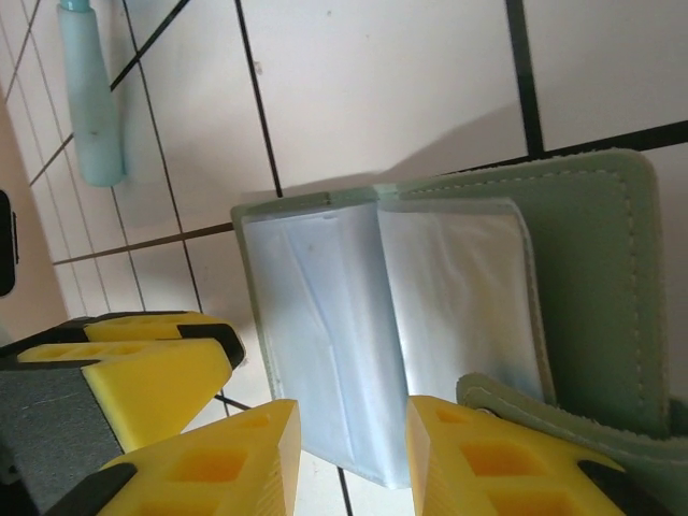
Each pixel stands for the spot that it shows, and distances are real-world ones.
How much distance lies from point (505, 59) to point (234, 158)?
122 mm

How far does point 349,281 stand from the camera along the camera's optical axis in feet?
0.440

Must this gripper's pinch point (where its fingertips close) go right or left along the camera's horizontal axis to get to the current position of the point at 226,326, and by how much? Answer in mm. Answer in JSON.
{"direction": "left", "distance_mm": 47}

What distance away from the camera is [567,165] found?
77 mm

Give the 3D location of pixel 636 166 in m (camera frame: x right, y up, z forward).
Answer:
(0.049, 0.016, 0.070)

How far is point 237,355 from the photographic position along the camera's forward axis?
0.533 ft

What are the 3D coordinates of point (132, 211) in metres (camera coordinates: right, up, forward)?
(-0.144, 0.035, 0.288)

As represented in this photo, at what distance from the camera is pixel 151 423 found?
0.124 meters

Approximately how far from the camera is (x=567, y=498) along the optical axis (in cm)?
5.6

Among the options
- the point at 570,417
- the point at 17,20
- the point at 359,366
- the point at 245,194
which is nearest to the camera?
the point at 570,417

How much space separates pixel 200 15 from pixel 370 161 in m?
0.110

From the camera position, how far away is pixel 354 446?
0.498 feet

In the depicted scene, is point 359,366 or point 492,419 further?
point 359,366

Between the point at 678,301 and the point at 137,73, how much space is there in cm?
26.2

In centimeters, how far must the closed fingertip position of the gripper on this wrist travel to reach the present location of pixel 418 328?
3.3

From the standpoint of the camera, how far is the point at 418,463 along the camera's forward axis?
0.263 feet

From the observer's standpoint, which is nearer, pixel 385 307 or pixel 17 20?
pixel 385 307

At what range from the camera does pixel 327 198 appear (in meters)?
0.148

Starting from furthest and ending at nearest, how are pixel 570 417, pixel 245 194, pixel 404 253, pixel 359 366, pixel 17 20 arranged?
pixel 17 20
pixel 245 194
pixel 359 366
pixel 404 253
pixel 570 417

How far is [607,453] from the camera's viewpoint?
0.215 ft

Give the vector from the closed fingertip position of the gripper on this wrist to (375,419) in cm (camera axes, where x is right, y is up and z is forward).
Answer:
(0.9, -1.8, 4.8)

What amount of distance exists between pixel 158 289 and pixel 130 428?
7.19 inches

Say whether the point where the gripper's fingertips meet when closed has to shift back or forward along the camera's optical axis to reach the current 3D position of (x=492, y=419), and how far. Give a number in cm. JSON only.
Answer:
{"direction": "back", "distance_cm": 1.7}

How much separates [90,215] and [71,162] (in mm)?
51

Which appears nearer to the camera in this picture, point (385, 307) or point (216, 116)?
point (385, 307)

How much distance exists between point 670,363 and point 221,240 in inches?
7.11

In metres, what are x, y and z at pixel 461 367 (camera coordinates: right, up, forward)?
(0.028, -0.025, 0.102)
